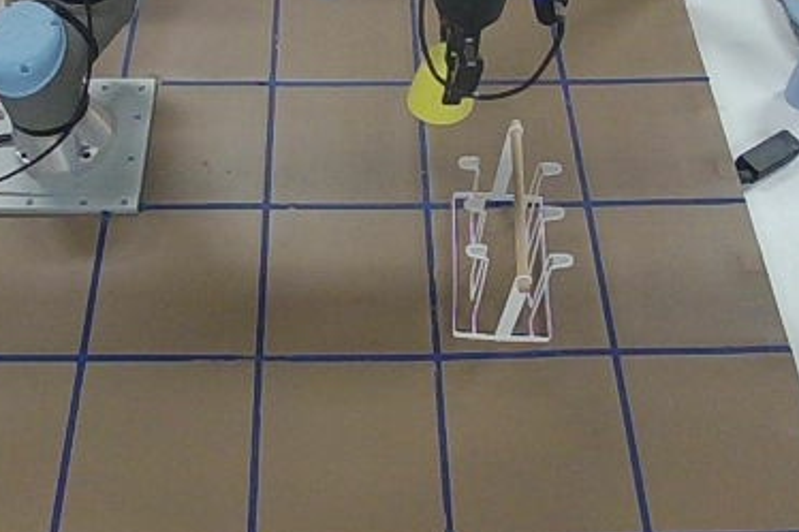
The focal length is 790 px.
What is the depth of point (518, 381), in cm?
104.2
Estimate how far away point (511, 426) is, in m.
1.014
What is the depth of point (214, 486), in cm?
97.9
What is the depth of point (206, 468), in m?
0.992
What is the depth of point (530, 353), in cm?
106.2
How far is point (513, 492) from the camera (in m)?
0.973
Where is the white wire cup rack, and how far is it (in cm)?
(498, 233), 114.6 cm
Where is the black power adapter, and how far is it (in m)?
(750, 165), 1.276 m
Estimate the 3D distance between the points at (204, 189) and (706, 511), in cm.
80.6
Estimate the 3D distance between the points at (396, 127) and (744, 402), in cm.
63.0
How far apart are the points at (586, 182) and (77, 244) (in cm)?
76.5
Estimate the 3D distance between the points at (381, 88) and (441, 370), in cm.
49.3
